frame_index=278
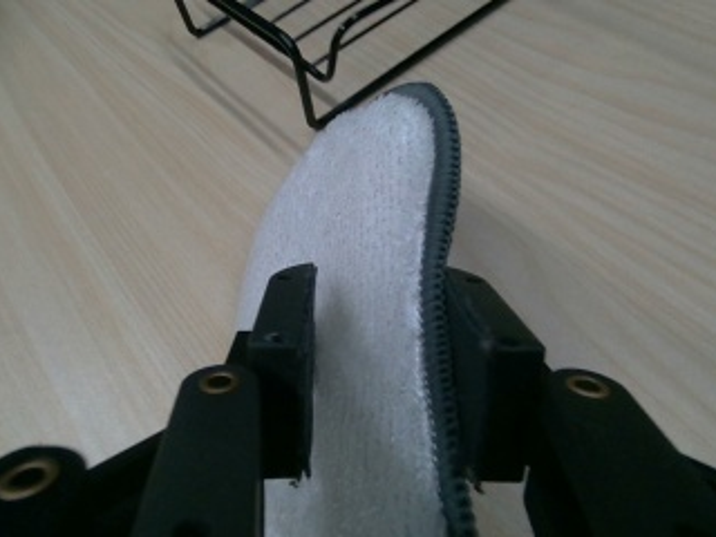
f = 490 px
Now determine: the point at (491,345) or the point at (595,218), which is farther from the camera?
the point at (595,218)
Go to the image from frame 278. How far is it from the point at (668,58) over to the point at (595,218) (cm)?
9.6 cm
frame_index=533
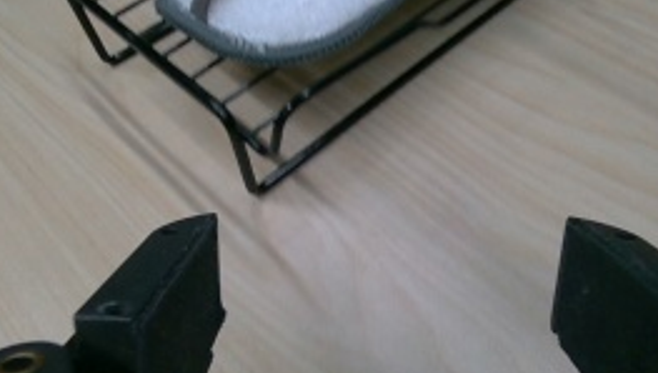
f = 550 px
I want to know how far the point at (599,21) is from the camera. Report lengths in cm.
25.1 cm
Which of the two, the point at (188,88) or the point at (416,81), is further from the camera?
the point at (416,81)
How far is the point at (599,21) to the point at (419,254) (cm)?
15.1 cm
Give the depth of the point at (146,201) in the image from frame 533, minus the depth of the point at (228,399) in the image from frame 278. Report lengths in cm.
14.2 cm
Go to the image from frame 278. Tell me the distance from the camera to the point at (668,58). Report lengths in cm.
22.2 cm
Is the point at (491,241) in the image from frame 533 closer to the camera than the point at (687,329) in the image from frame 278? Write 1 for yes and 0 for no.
0
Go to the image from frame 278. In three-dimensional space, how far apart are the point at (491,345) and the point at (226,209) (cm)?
15.3 cm
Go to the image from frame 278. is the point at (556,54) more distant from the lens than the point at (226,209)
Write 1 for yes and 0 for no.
1
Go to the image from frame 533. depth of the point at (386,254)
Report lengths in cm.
18.7 cm
